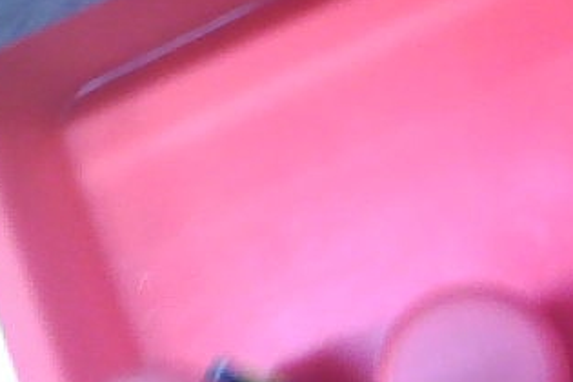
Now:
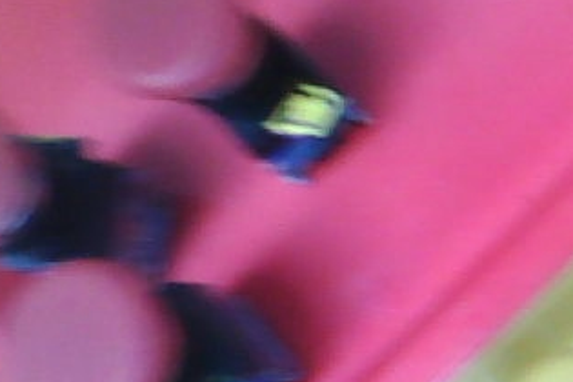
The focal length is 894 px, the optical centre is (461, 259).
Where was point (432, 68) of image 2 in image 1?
out of view
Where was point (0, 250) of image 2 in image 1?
out of view
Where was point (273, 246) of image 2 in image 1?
out of view
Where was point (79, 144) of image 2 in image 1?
out of view
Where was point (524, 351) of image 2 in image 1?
out of view
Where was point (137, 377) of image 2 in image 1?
out of view
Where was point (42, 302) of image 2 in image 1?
out of view
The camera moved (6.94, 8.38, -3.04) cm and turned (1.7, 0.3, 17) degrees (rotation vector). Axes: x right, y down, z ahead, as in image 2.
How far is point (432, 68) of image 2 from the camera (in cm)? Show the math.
In image 1: out of view, so can't triangulate
Estimated depth ≈ 26.9 cm
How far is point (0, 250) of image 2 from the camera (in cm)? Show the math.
In image 1: out of view, so can't triangulate
Estimated depth ≈ 22.1 cm
